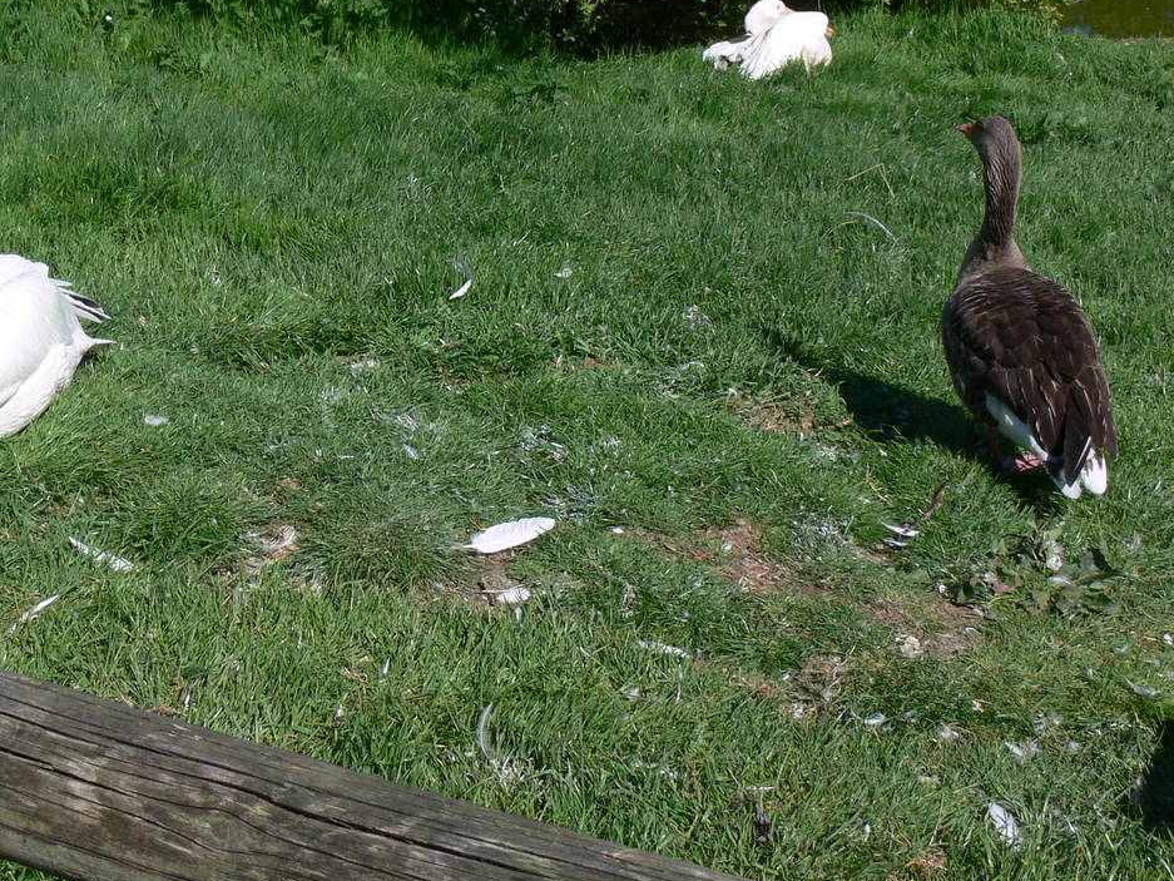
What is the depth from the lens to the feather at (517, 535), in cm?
355.0
